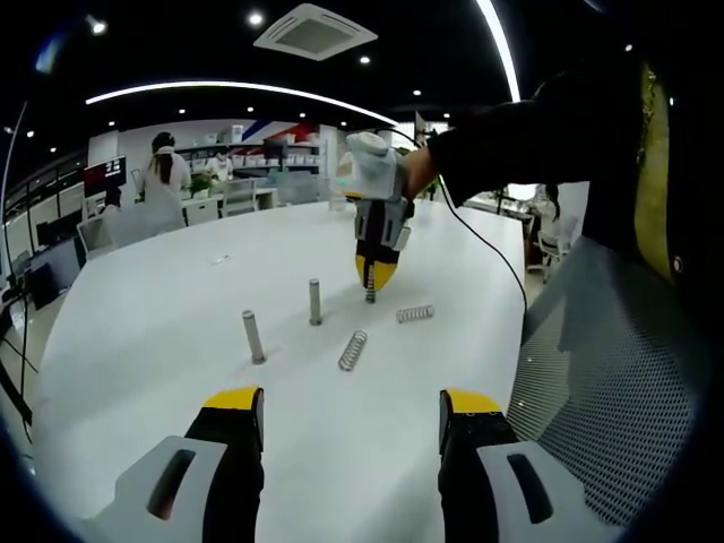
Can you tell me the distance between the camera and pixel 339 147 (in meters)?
6.123

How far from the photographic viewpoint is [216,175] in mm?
3163

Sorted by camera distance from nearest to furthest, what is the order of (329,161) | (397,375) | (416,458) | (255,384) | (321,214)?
1. (416,458)
2. (255,384)
3. (397,375)
4. (321,214)
5. (329,161)

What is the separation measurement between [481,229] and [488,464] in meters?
1.061

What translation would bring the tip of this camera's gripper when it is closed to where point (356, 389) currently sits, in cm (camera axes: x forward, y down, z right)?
(8.8, 4.2, -0.4)

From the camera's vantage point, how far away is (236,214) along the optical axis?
106.26 inches

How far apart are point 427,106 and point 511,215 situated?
3330 millimetres

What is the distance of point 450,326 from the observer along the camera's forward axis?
0.297m

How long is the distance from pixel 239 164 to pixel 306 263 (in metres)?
5.078

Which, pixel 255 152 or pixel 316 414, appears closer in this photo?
pixel 316 414

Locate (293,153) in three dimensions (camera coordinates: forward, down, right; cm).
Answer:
(536.1, -325.3, -163.5)

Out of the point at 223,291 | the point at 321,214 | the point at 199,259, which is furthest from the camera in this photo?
the point at 321,214

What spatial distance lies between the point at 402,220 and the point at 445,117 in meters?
5.759

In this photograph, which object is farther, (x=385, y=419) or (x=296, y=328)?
(x=296, y=328)

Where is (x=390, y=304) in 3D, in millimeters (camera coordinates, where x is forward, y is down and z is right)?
(345, 36, 49)

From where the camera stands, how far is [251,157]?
170.95 inches

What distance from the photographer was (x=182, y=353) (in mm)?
216

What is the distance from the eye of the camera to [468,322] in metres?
0.304

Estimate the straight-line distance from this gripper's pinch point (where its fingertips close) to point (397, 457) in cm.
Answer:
8.1

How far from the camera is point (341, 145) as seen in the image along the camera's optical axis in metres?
6.133

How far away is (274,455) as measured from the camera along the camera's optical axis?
0.135 metres

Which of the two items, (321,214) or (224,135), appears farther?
(224,135)

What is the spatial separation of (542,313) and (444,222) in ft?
2.640

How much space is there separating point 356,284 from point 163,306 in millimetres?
338

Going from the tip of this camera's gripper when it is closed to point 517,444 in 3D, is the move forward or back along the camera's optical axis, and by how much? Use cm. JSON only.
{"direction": "back", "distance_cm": 6.2}

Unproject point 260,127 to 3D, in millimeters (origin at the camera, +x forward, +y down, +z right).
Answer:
(4627, -3738, -2359)

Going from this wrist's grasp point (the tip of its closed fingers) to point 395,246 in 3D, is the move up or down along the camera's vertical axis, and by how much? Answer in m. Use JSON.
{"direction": "up", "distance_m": 0.101}
